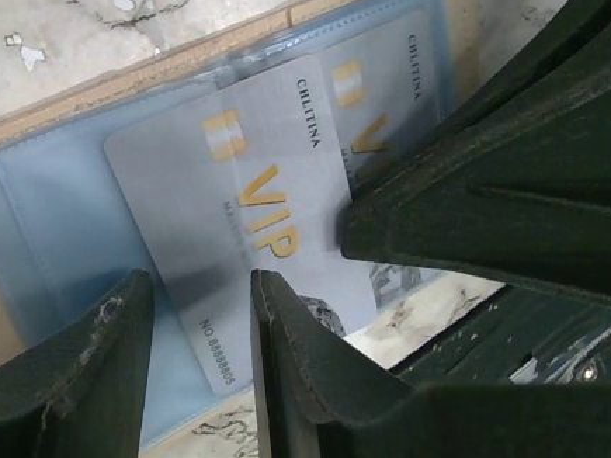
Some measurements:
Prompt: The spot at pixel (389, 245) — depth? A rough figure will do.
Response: 0.16 m.

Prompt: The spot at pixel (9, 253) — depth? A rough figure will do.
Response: 0.13 m.

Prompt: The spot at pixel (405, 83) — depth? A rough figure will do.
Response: 0.17 m.

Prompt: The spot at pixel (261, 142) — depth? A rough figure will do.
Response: 0.15 m.

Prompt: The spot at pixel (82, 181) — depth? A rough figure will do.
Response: 0.13 m.

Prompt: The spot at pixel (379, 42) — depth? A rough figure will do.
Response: 0.17 m.

